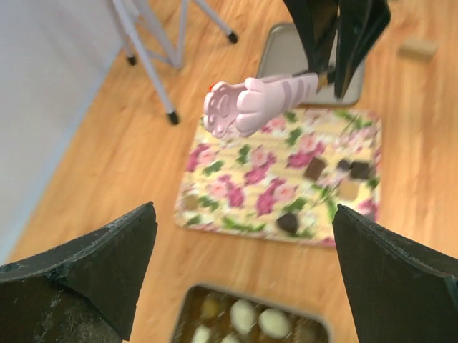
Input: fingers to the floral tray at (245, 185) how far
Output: Around 33.7 cm, I'd say.
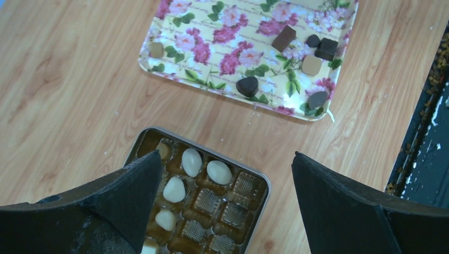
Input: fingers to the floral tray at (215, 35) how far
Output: Around 27.0 cm, I'd say.
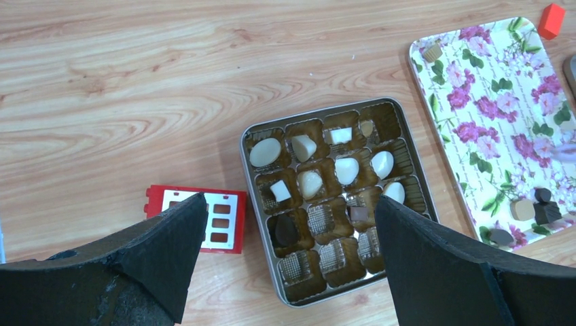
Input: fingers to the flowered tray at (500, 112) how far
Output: Around 39.8 cm, I'd say.
